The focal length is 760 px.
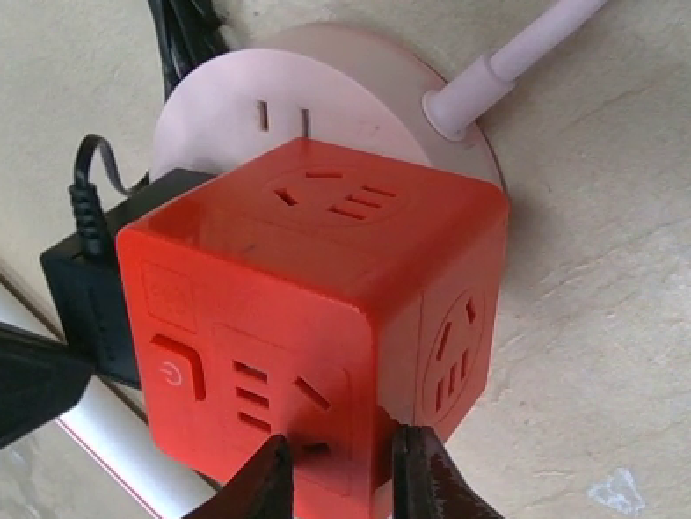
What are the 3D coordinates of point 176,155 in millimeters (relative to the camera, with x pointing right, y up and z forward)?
(-45, 28, 211)

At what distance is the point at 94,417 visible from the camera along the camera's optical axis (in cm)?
32.2

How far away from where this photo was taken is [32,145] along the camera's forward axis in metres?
0.297

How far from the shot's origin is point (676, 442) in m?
0.201

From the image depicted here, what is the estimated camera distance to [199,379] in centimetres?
15.5

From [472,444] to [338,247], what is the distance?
127mm

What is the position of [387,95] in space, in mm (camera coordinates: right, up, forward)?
(10, 37, 174)

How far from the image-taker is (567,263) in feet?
0.647

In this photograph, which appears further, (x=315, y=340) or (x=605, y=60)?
(x=605, y=60)

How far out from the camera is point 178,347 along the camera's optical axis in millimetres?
153

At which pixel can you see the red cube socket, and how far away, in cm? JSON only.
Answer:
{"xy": [319, 296], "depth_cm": 12.7}

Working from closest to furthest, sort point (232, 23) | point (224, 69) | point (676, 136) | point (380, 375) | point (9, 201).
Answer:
point (380, 375) < point (676, 136) < point (224, 69) < point (232, 23) < point (9, 201)

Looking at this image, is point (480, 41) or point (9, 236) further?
point (9, 236)

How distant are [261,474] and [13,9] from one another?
0.716 ft

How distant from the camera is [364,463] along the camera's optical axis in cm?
13.8

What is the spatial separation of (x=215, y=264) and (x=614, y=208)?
0.337 feet

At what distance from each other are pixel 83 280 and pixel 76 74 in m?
0.116

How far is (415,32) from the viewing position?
195 mm
